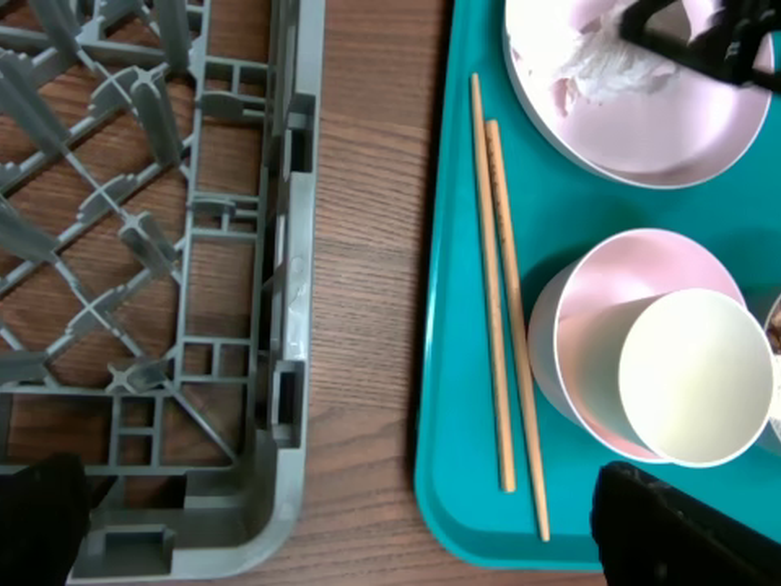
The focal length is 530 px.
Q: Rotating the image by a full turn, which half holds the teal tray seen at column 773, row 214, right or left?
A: Right.
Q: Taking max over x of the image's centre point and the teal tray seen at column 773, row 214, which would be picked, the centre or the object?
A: The object.
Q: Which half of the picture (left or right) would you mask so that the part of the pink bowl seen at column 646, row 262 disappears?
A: Right.
